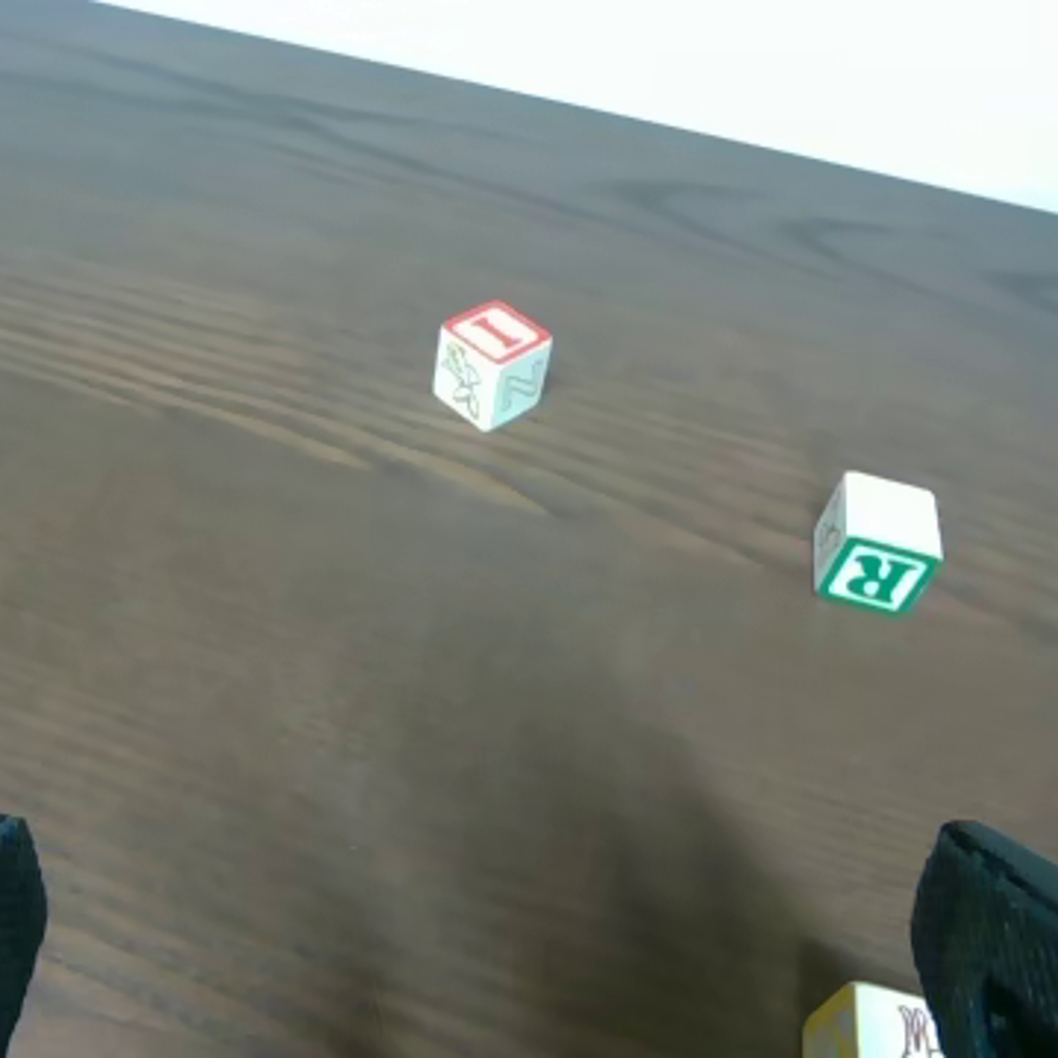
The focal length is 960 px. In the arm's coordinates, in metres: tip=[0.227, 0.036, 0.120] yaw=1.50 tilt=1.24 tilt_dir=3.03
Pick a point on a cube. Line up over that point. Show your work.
Cube: at (495, 342)
Where the gripper would land: below the image
Gap right in the image ≈ 0.021 m
Gap up in the image ≈ 0.240 m
Image right, in the arm's axes = (cos(yaw), sin(yaw)) = (cos(1.50), sin(1.50)) = (0.071, 0.997)
Image up, in the arm's axes = (-sin(yaw), cos(yaw)) = (-0.997, 0.071)
Move = gap right · image right + gap up · image up = 0.021 · (0.071, 0.997) + 0.240 · (-0.997, 0.071) = (-0.238, 0.038) m
New position = tip + move = (0.227, 0.036) + (-0.238, 0.038) = (-0.011, 0.074) m
Distance to move = √((-0.238)² + 0.038²) = 0.241 m
Lined up to begin with (within 0.02 m)? 0.241 ≥ 0.02, so no
